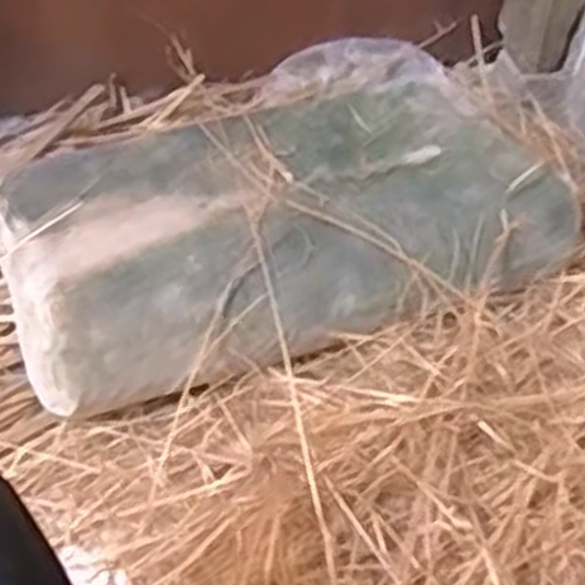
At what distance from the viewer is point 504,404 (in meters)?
0.992

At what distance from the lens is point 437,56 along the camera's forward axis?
54.56 inches

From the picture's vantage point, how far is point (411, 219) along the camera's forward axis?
109.2 centimetres

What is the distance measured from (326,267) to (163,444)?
9.61 inches

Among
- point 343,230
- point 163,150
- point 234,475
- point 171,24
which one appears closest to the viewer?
point 234,475

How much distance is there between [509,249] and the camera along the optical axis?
42.84 inches

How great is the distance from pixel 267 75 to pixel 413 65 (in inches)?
7.74

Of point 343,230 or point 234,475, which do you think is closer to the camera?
point 234,475

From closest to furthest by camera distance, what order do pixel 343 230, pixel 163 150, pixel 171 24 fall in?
1. pixel 343 230
2. pixel 163 150
3. pixel 171 24

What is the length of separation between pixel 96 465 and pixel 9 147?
1.580ft

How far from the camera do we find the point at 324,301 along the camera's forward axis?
104.4 cm

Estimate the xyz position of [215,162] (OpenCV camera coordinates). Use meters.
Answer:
(-0.089, -0.150, 1.153)

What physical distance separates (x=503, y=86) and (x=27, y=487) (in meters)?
0.827

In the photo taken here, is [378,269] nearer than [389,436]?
No

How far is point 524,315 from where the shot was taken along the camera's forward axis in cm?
112.0

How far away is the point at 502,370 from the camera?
1045 millimetres

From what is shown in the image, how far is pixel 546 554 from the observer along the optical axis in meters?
0.917

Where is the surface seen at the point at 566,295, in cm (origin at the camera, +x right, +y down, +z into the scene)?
(29.5, 0.2, 112.2)

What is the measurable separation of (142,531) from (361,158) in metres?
0.496

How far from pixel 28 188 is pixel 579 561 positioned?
68.5 centimetres

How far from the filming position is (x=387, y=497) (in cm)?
98.0

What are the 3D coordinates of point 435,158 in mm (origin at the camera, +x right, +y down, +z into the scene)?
(162, -154, 1175)

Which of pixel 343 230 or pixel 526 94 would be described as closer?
pixel 343 230
